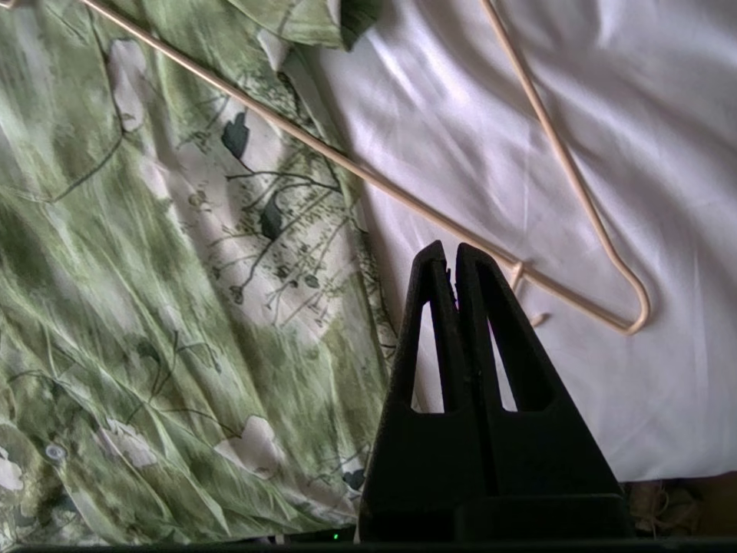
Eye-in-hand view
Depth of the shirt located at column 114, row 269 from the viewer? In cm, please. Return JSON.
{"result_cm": 29.3}
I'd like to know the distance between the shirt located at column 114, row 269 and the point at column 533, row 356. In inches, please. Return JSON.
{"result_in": 10.5}
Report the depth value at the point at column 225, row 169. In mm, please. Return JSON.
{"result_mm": 264}
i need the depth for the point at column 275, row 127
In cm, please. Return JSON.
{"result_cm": 25.0}
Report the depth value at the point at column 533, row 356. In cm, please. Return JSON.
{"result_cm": 9.0}
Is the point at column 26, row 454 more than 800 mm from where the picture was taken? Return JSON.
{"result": false}
